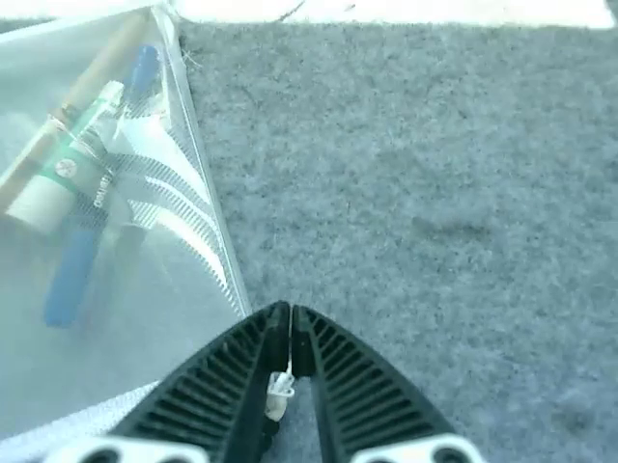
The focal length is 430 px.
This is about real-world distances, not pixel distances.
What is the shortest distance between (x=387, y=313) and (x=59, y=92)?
0.21 meters

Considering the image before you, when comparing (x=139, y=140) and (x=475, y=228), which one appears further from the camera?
(x=139, y=140)

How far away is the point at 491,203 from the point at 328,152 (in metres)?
0.08

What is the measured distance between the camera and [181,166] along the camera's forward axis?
0.701ft

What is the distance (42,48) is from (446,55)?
0.23 metres

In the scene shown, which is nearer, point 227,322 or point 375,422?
point 375,422

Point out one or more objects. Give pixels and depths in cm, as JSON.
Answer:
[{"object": "pouch", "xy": [146, 318], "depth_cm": 18.1}]

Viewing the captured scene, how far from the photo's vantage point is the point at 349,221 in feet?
0.65

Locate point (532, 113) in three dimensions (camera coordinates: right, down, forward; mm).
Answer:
(108, -60, 222)

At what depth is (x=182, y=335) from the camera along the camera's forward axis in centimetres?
17.9

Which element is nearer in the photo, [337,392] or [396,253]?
[337,392]

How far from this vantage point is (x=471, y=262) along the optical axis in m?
0.19

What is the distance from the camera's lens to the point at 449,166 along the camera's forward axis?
0.689 feet

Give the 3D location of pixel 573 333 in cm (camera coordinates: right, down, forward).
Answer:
(10.1, 4.0, 17.4)

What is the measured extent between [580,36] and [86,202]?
0.28 metres

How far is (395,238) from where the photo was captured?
19.5 cm

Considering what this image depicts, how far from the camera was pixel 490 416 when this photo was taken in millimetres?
163

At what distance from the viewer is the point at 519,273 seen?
0.609 feet
